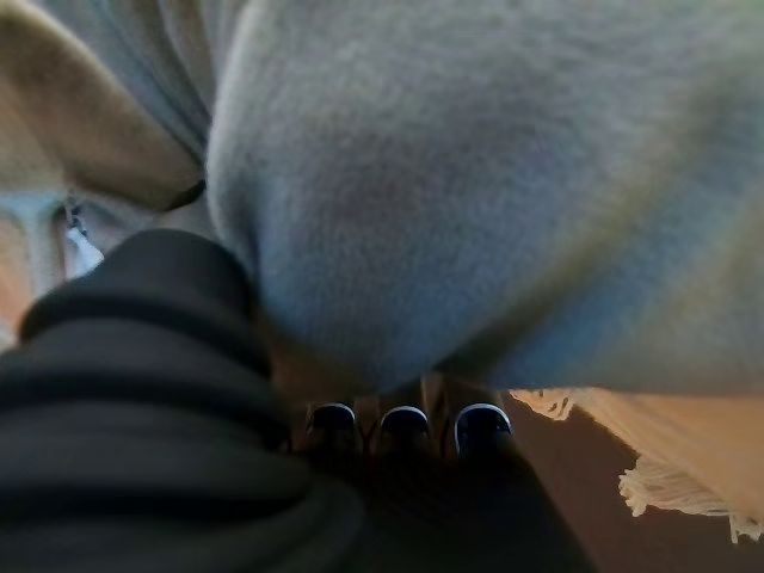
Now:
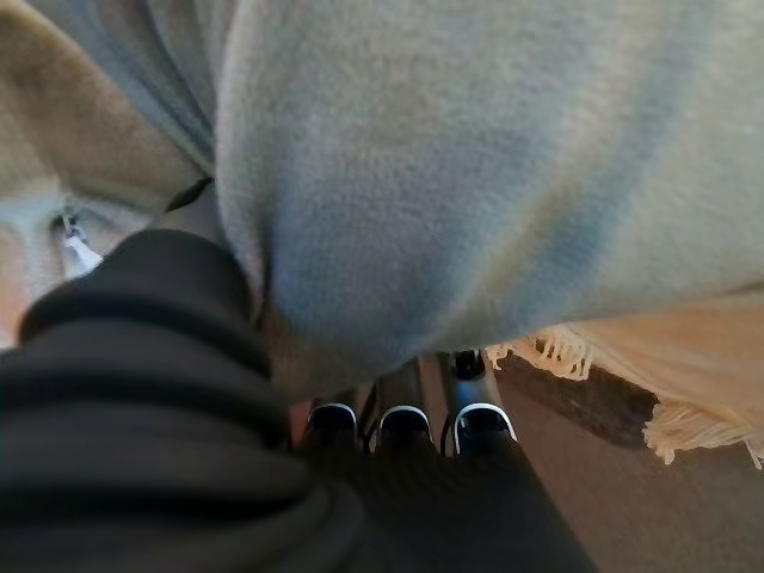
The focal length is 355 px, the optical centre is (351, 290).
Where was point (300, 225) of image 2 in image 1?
moved
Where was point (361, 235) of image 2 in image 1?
moved
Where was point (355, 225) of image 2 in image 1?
moved
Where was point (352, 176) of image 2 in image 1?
moved
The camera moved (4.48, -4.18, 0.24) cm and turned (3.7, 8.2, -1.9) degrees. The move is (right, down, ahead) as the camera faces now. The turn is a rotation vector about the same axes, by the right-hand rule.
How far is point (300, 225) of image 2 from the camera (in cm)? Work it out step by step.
Match in image 1: it moved, so can't triangulate
Estimated depth ≈ 6.6 cm
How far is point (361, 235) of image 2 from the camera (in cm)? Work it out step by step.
Match in image 1: it moved, so can't triangulate
Estimated depth ≈ 6.5 cm
